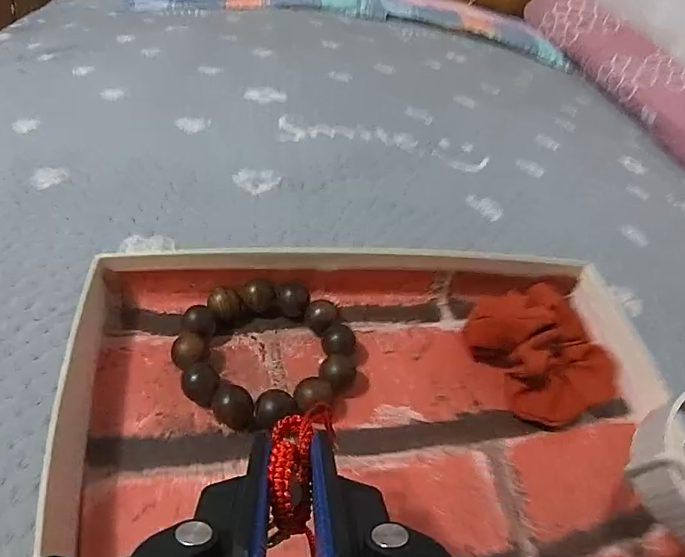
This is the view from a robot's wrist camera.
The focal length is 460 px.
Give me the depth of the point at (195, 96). It's about 0.507 m away.
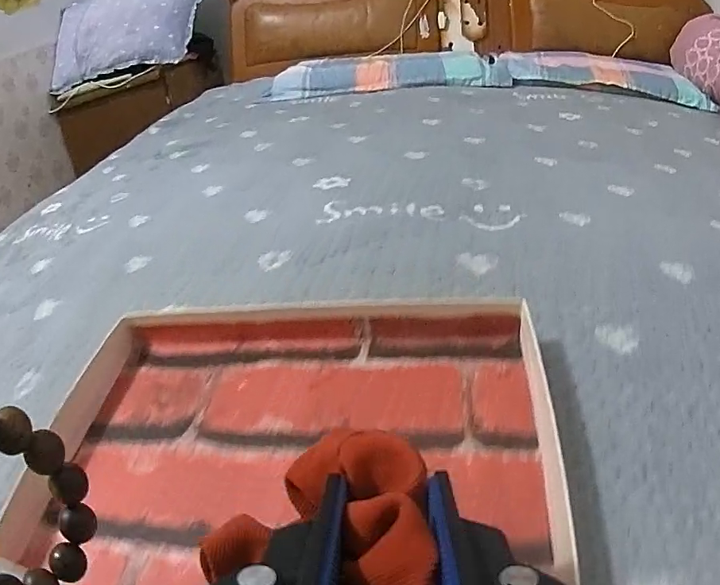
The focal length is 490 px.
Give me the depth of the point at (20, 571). It's about 0.194 m away.
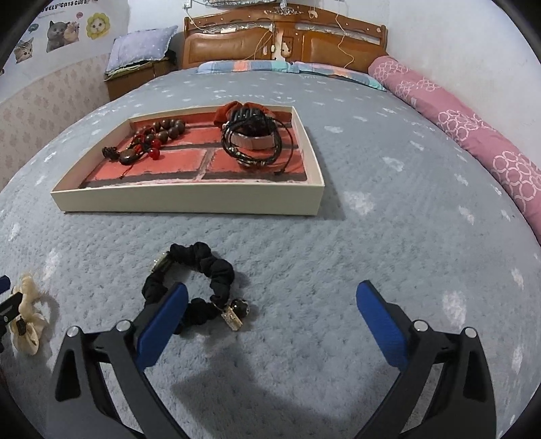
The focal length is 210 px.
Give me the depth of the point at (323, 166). It's about 0.250 m away.
